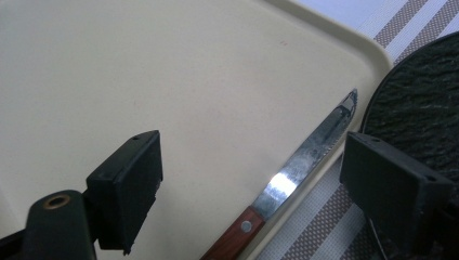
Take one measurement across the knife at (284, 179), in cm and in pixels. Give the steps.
Physical size ≈ 1.4 cm
Opposite edges: (277, 173), (295, 189)
Size in the image = √((295 − 277)² + (189 − 173)²) = 24 px
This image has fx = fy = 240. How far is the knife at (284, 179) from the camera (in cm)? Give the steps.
Distance from the camera = focal length × physical size / size in the image = 240 × 1.4 / 24 = 14.0 cm
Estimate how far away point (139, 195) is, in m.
0.078
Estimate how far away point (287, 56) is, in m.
0.182
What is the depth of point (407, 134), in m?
0.134
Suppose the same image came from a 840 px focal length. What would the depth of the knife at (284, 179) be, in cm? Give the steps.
Distance from the camera = focal length × physical size / size in the image = 840 × 1.4 / 24 = 49.0 cm
